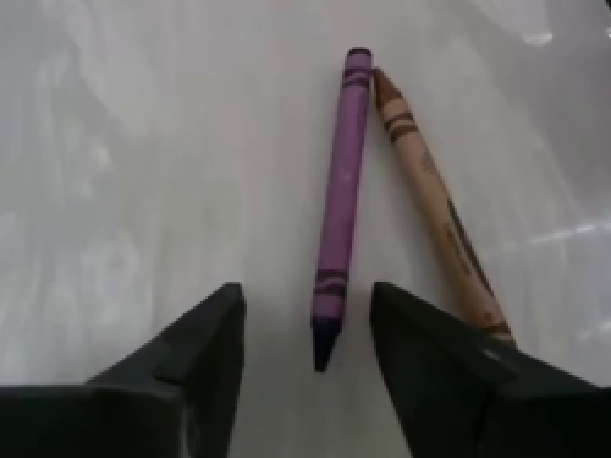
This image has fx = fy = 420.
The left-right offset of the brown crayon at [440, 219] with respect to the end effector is 37 mm right.
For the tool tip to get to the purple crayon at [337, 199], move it 9 mm right, 23 mm up and 15 mm forward.
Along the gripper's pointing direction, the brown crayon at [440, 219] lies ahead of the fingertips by 13 mm.
